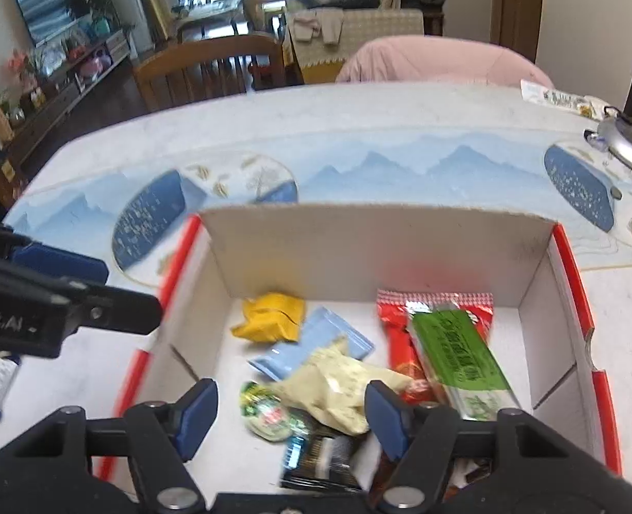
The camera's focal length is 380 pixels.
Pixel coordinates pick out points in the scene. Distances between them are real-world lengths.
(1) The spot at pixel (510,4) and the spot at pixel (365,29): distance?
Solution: around 89.7 cm
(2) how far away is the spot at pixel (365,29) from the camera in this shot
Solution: around 171.7 cm
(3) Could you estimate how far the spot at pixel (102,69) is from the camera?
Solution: around 312.2 cm
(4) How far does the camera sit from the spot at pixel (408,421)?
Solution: around 9.1 cm
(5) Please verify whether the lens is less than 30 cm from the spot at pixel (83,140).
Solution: no
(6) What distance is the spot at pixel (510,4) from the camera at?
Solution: around 163.2 cm
